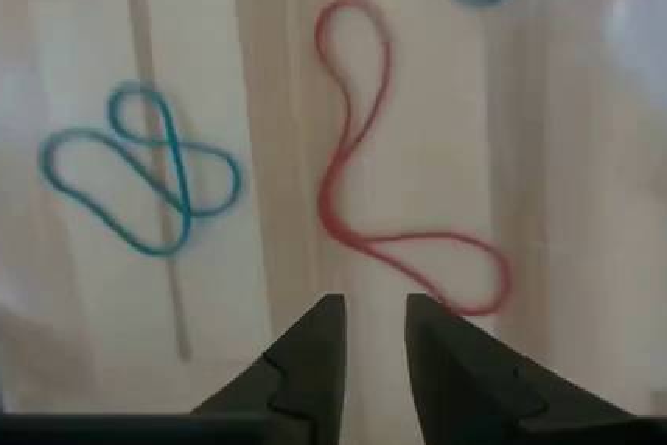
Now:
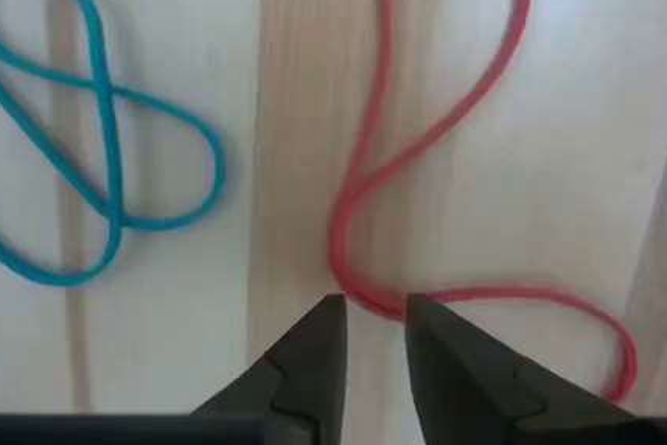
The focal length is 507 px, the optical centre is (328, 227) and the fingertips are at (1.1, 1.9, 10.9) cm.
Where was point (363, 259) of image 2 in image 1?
[340, 213]
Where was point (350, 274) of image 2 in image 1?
[334, 225]
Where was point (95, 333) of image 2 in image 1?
[183, 282]
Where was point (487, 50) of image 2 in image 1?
[373, 90]
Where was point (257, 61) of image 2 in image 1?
[247, 115]
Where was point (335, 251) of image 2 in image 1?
[323, 210]
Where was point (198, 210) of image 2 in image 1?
[228, 202]
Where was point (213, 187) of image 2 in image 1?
[234, 188]
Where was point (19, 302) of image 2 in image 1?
[141, 269]
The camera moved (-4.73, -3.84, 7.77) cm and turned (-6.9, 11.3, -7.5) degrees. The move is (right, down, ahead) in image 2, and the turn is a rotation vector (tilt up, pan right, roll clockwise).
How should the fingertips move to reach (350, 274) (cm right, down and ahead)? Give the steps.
In image 1: (334, 225)
Lens distortion: small
Without the rotation = (334, 225) rotated by (6.9, -11.3, 7.5) degrees = (237, 157)
Shift in y = 157 - 274 = -117 px
Pixels from centre = 157 - 227 = -70 px
Depth = (focal length * move down - pixels from centre * move ahead) / shift = (507 * (-3.84) - (-70) * 7.77) / (-117) = (-1946.88 - (-543.9)) / (-117) = -1402.98 / (-117) = 12.0 cm
Right of the camera = (x - centre x) * depth / focal length = (350 - 328) * 12.0 / 507 = 0.5 cm
Down from the camera = (y - centre y) * depth / focal length = (274 - 227) * 12.0 / 507 = 1.1 cm
From the fingertips = (right, down, depth) - fingertips = (0.5, 1.1, 12.0) - (1.1, 1.9, 10.9) = (-0.6, -0.8, 1.1) cm
Between the fingers? maybe
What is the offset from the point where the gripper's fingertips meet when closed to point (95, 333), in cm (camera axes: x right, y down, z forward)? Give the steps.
In image 1: (183, 282)
Lens distortion: small
Without the rotation = (183, 282) rotated by (6.9, -11.3, 7.5) degrees = (65, 195)
Shift in y = 195 - 333 = -138 px
Pixels from centre = 195 - 227 = -32 px
Depth = (focal length * move down - pixels from centre * move ahead) / shift = (507 * (-3.84) - (-32) * 7.77) / (-138) = (-1946.88 - (-248.64)) / (-138) = -1698.24 / (-138) = 12.3 cm
Right of the camera = (x - centre x) * depth / focal length = (95 - 328) * 12.3 / 507 = -5.7 cm
Down from the camera = (y - centre y) * depth / focal length = (333 - 227) * 12.3 / 507 = 2.6 cm
From the fingertips = (right, down, depth) - fingertips = (-5.7, 2.6, 12.3) - (1.1, 1.9, 10.9) = (-6.8, 0.7, 1.4) cm
Between the fingers? no
